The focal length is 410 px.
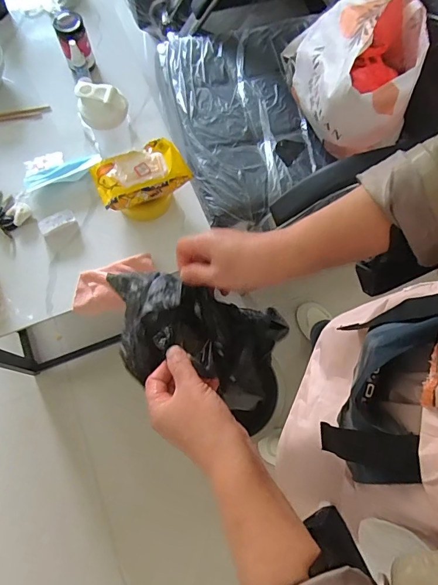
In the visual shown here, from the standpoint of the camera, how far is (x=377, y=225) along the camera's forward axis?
0.320 meters

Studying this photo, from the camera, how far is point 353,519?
402 mm

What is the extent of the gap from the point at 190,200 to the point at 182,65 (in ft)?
1.312

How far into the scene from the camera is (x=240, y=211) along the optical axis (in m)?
0.918

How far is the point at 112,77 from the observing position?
3.341 ft

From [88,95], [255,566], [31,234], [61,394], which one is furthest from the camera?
[61,394]

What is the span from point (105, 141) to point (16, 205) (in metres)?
0.237

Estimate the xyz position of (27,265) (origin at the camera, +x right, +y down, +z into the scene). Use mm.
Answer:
(-396, -55, 840)

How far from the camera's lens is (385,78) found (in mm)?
852

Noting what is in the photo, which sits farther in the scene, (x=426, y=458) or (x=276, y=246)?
(x=276, y=246)

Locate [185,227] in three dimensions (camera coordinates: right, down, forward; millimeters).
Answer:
(-74, -143, 888)

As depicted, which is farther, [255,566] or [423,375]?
[423,375]

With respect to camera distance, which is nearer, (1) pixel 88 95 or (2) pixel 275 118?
(1) pixel 88 95

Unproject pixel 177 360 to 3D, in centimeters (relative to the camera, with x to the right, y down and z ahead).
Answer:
(-3.7, 6.1, 36.4)

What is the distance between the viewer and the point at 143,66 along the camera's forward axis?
1301mm

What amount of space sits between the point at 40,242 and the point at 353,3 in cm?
83.4

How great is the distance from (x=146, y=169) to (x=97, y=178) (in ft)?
0.354

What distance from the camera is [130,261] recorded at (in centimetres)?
81.0

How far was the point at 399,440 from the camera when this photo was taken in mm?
352

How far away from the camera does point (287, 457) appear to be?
0.620m

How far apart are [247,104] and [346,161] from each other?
0.346 metres

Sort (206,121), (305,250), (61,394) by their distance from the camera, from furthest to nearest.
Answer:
(61,394) > (206,121) > (305,250)

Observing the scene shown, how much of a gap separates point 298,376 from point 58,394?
29.29 inches
